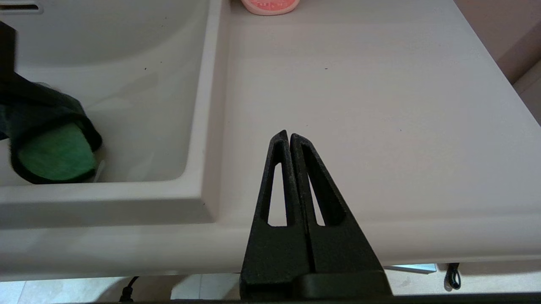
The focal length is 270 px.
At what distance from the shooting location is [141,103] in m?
0.38

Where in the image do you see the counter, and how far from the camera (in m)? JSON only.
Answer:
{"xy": [359, 105], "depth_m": 0.320}

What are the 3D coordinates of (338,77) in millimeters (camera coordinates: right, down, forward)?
(86, -97, 345)

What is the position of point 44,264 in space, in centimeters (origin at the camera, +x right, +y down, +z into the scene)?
(-19.7, 9.6, 23.4)

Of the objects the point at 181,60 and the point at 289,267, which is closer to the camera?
the point at 289,267

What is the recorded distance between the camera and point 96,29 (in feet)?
1.32

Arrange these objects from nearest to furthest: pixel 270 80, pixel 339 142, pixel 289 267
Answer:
pixel 289 267 → pixel 339 142 → pixel 270 80

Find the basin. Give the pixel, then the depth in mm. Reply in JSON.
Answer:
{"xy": [139, 109], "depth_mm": 371}

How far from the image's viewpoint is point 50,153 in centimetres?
25.1

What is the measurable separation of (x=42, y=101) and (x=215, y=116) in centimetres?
15.9

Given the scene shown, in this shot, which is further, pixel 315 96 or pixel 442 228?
pixel 315 96

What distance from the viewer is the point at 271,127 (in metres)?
0.31

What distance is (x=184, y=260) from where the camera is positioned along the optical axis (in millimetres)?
233

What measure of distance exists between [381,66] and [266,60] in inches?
5.96

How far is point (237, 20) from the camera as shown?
0.41m

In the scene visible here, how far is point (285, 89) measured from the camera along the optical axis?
1.102 ft

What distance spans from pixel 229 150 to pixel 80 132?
0.15 meters

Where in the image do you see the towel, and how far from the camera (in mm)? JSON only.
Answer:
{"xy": [55, 152], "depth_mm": 253}

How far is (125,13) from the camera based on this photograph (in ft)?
1.28

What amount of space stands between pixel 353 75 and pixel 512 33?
0.54m
